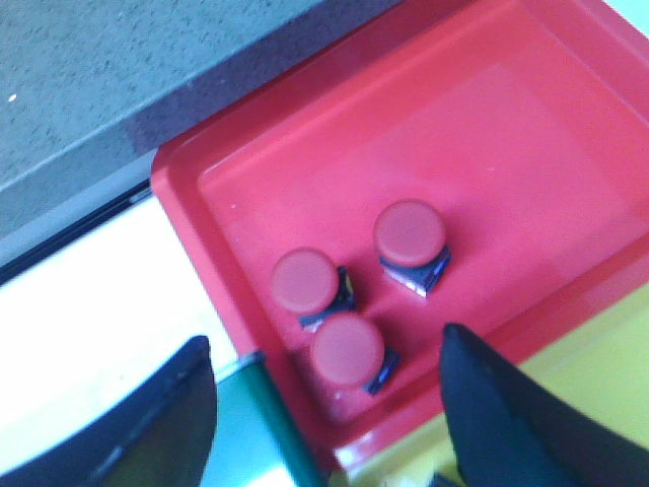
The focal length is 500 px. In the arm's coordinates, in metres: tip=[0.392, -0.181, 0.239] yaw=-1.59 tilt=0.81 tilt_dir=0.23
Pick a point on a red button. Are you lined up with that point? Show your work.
Red button: pixel (409, 228)
Spot straight below the gripper: (411, 417)
Gap right in the image ~ 0.012 m
Gap up in the image ~ 0.089 m
Image right, in the arm's axes = (cos(yaw), sin(yaw)) = (cos(-1.59), sin(-1.59)) = (-0.019, -1.000)
Image up, in the arm's axes = (-sin(yaw), cos(yaw)) = (1.000, -0.019)
Move = gap right * image right + gap up * image up = 0.012 * (-0.019, -1.000) + 0.089 * (1.000, -0.019) = (0.089, -0.014) m
New position = tip + move = (0.392, -0.181) + (0.089, -0.014) = (0.481, -0.195) m
Distance to move = sqrt(0.089**2 + (-0.014)**2) = 0.090 m
Lined up (within 0.02 m)? 0.090 >= 0.02, so no
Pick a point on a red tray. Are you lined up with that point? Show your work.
Red tray: pixel (499, 112)
Spot straight below the gripper: (411, 417)
Gap right in the image ~ 0.079 m
Gap up in the image ~ 0.200 m
Image right, in the arm's axes = (cos(yaw), sin(yaw)) = (cos(-1.59), sin(-1.59)) = (-0.019, -1.000)
Image up, in the arm's axes = (-sin(yaw), cos(yaw)) = (1.000, -0.019)
Move = gap right * image right + gap up * image up = 0.079 * (-0.019, -1.000) + 0.200 * (1.000, -0.019) = (0.198, -0.083) m
New position = tip + move = (0.392, -0.181) + (0.198, -0.083) = (0.590, -0.264) m
Distance to move = sqrt(0.198**2 + (-0.083)**2) = 0.215 m
Lined up (within 0.02 m)? 0.215 >= 0.02, so no
